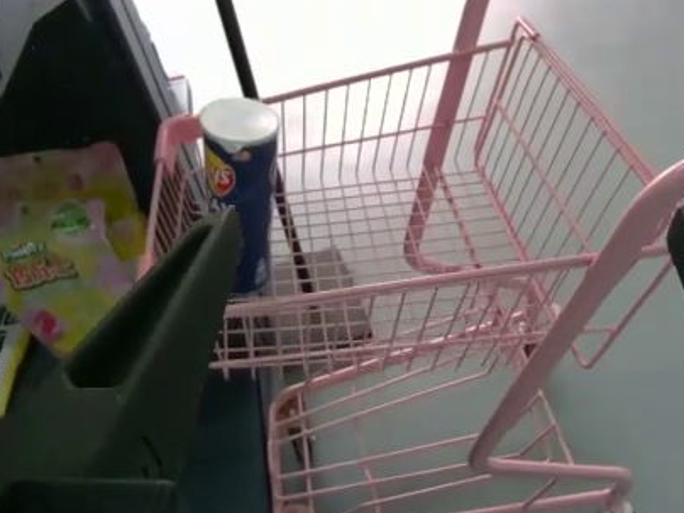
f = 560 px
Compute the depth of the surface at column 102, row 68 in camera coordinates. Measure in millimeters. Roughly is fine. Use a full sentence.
From the viewpoint of this photo, the surface at column 102, row 68 is 654 millimetres away.
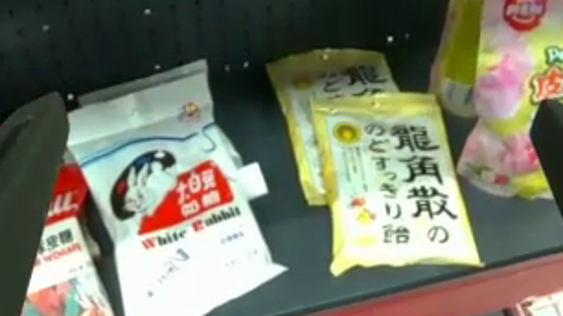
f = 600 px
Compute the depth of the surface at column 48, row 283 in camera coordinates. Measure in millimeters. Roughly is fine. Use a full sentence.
From the viewpoint of this photo, the surface at column 48, row 283 is 484 millimetres away.
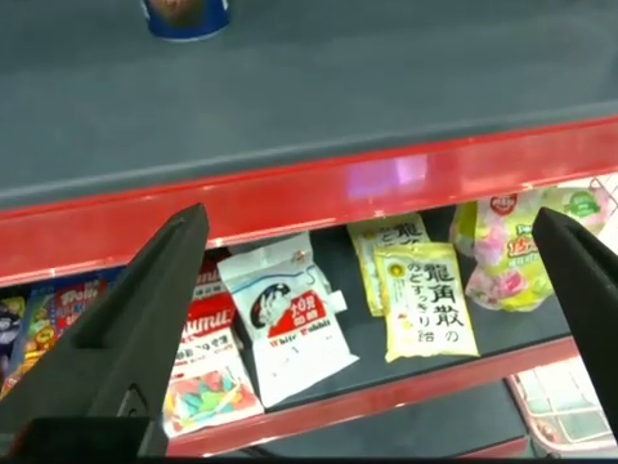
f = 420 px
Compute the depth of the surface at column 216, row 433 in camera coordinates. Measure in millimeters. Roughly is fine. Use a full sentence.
From the viewpoint of this photo, the surface at column 216, row 433 is 550 millimetres away.
